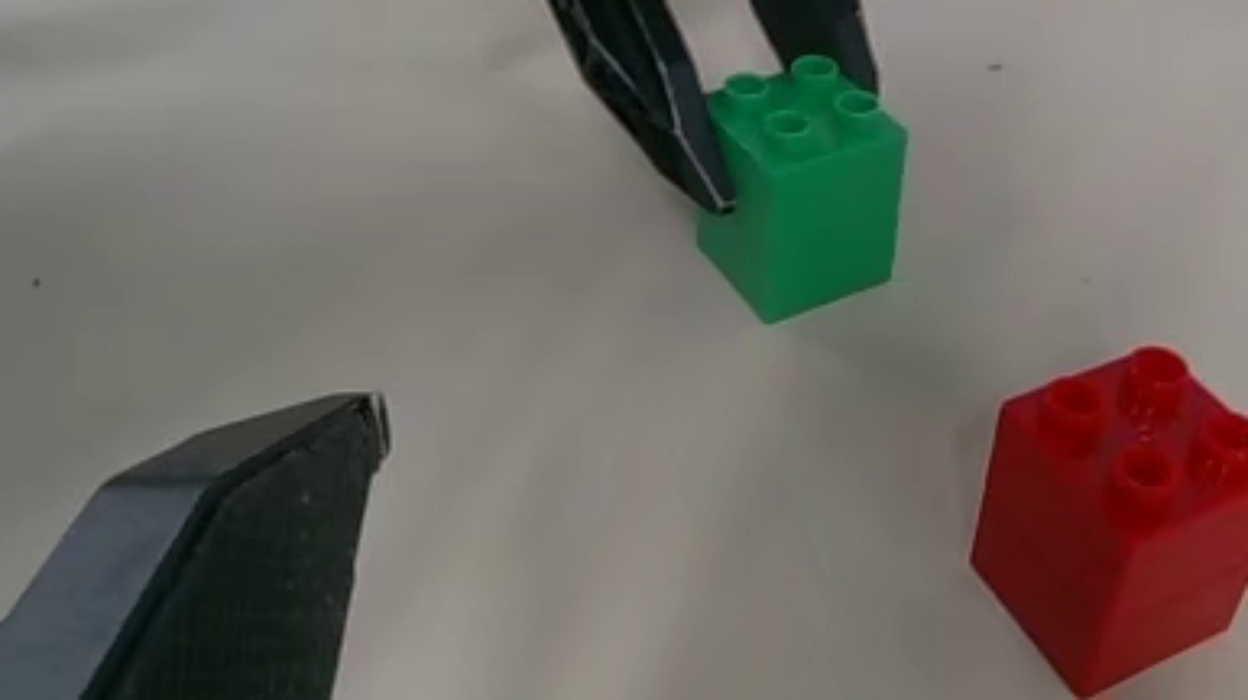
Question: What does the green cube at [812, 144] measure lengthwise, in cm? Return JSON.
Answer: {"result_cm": 5.2}

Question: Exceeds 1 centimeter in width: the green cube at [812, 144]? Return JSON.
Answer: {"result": true}

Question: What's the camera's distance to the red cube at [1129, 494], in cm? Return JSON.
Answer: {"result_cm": 17.5}

